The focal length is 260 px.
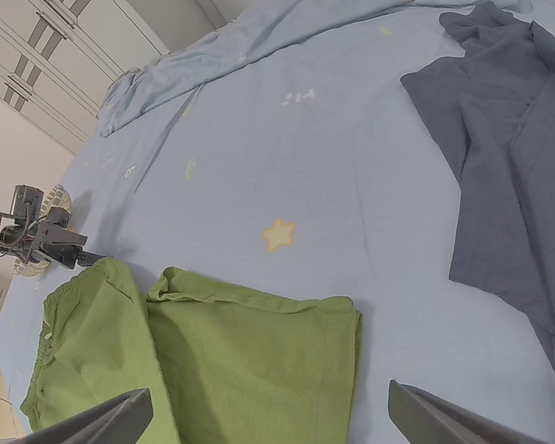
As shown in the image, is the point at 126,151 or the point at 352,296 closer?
the point at 352,296

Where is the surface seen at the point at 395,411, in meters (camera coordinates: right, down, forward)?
(0.045, 0.067, 0.073)

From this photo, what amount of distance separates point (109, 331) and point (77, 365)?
81mm

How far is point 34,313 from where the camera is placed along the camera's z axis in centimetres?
44.7

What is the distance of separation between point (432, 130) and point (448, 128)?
0.017m

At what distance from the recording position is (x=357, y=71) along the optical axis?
0.354 m

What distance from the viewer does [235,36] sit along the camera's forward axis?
0.571 meters

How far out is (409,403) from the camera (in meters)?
0.067

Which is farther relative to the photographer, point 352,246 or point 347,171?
point 347,171

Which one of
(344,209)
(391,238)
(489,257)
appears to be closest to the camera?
(489,257)

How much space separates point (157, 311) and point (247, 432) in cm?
16.2

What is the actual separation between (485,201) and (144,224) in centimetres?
42.8

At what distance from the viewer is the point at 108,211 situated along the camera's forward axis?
47.5 centimetres

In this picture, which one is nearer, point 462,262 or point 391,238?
point 462,262

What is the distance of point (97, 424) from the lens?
0.152ft

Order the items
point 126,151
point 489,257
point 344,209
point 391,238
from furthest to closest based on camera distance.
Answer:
point 126,151
point 344,209
point 391,238
point 489,257

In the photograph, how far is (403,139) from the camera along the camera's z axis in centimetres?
25.3

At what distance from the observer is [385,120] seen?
10.92 inches

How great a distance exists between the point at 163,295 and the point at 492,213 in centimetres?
31.1

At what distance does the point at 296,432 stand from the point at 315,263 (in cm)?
13.6

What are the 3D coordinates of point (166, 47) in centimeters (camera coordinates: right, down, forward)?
(-51.9, -86.7, 107.6)

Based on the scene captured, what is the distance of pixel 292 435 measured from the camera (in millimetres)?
141

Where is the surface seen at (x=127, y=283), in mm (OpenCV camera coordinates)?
(-178, 68, 267)
